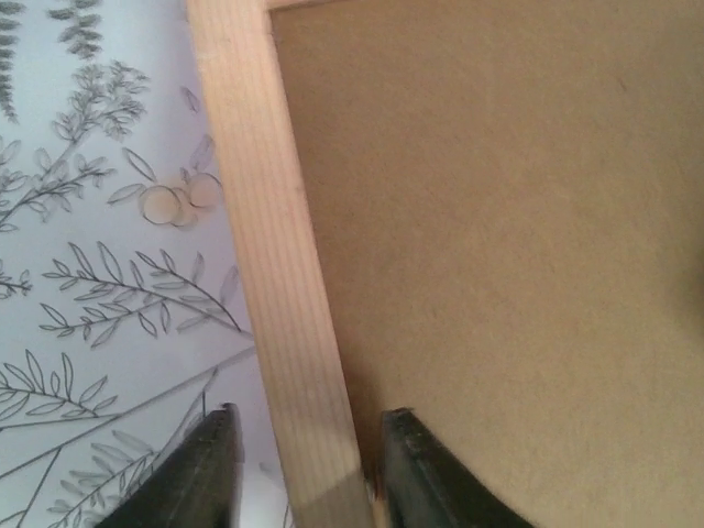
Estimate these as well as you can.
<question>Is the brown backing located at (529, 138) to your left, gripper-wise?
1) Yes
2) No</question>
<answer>2)</answer>
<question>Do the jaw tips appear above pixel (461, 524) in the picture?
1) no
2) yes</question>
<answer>2)</answer>
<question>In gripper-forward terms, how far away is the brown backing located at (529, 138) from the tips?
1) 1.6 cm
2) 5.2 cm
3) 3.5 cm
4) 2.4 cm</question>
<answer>3)</answer>
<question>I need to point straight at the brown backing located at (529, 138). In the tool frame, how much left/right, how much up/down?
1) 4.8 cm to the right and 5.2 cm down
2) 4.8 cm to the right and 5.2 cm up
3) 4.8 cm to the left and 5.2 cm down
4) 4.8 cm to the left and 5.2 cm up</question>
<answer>2)</answer>
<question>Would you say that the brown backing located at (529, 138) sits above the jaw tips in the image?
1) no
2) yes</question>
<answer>2)</answer>
